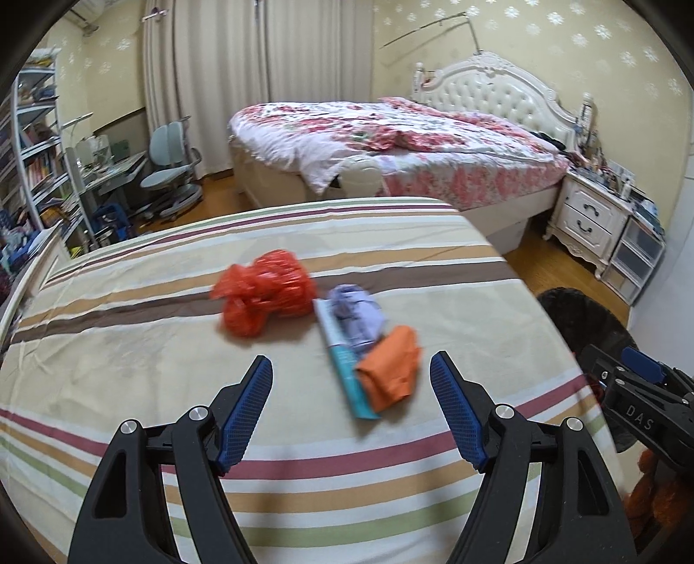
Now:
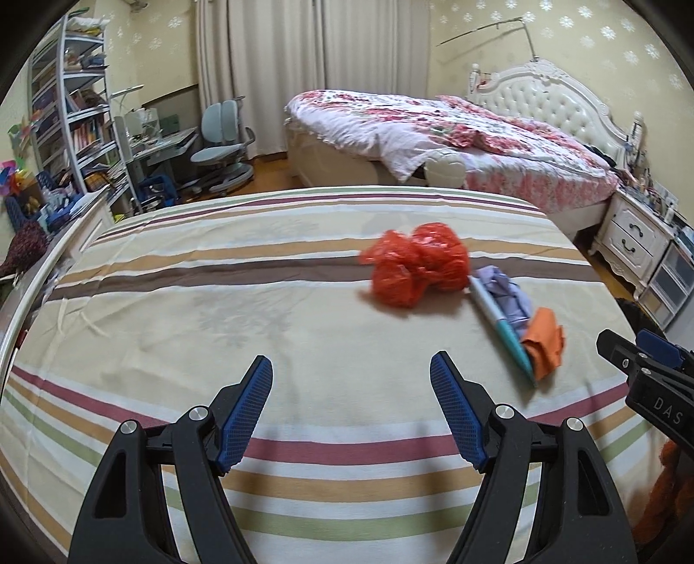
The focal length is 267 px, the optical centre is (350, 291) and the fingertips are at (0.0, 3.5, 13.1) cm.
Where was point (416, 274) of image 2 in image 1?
[251, 305]
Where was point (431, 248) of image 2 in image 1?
[262, 279]
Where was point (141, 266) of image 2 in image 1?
[74, 309]
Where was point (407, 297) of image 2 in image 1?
[246, 328]
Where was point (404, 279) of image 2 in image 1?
[238, 312]
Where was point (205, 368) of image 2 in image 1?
[109, 395]
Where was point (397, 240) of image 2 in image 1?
[236, 274]
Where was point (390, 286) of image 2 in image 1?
[231, 319]
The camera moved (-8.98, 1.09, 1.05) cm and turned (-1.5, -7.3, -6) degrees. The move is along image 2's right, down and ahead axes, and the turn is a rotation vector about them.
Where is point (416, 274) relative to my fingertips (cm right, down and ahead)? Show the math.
Same point in image 1: (251, 305)
Lens distortion: small
Corrected for the turn = (251, 305) rotated by (1.5, 7.3, 6) degrees = (288, 289)
Shift in x = 288 − 416 = -128 px
Pixels from centre = 288 − 350 = -62 px
Depth = (focal length × move right − pixels from centre × move ahead) / shift = (267 × (-8.98) − (-62) × 1.05) / (-128) = (-2397.66 − (-65.1)) / (-128) = -2332.56 / (-128) = 18.2 cm
Right of the camera = (x − centre x) × depth / focal length = (416 − 350) × 18.2 / 267 = 4.5 cm
Down from the camera = (y − centre y) × depth / focal length = (274 − 291) × 18.2 / 267 = -1.2 cm
From the fingertips = (right, down, depth) − fingertips = (4.5, -1.2, 18.2) − (0.0, 3.5, 13.1) = (4.5, -4.7, 5.1) cm
Between the fingers? no
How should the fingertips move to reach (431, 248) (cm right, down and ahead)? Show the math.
Same point in image 1: (262, 279)
Lens distortion: small
Corrected for the turn = (262, 279) rotated by (1.5, 7.3, 6) degrees = (300, 265)
Shift in x = 300 − 431 = -131 px
Pixels from centre = 300 − 350 = -50 px
Depth = (focal length × move right − pixels from centre × move ahead) / shift = (267 × (-8.98) − (-50) × 1.05) / (-131) = (-2397.66 − (-52.5)) / (-131) = -2345.16 / (-131) = 17.9 cm
Right of the camera ≈ 5.7 cm
Down from the camera ≈ -3.0 cm
From the fingertips = (right, down, depth) − fingertips = (5.7, -3.0, 17.9) − (0.0, 3.5, 13.1) = (5.7, -6.5, 4.8) cm
Between the fingers? no
